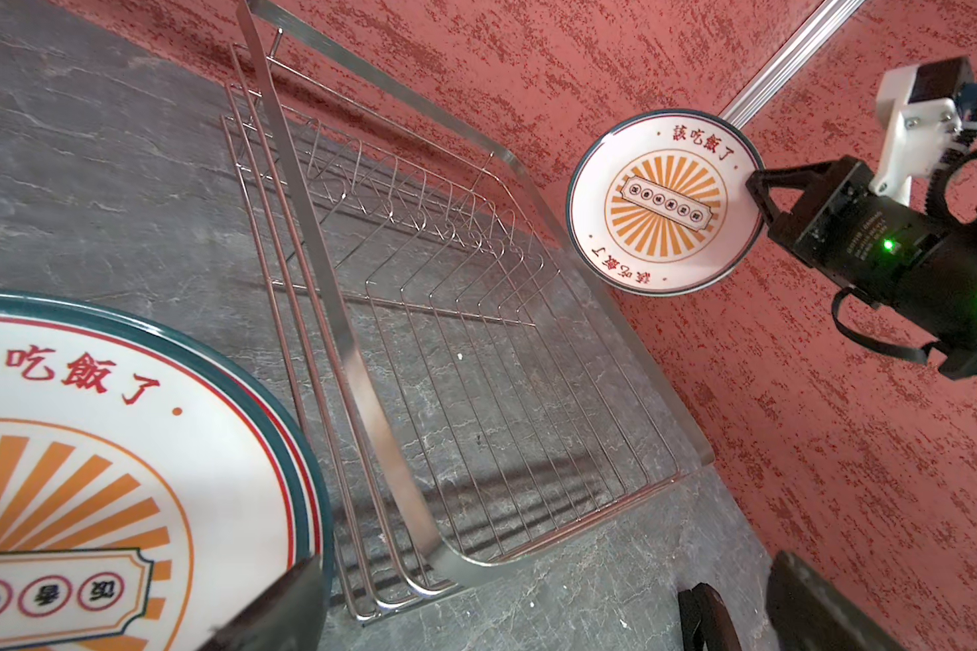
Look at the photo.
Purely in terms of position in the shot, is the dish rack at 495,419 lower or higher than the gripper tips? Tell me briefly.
The dish rack at 495,419 is higher in the shot.
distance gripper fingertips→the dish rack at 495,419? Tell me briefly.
Around 12.1 inches, I'd say.
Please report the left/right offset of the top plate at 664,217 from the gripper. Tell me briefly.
That's 4.6 inches to the right.
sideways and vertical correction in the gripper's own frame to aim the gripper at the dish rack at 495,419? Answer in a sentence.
The gripper should go 1.6 inches to the left and 6.3 inches down.
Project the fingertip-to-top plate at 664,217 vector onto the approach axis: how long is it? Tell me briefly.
Approx. 14.0 inches.
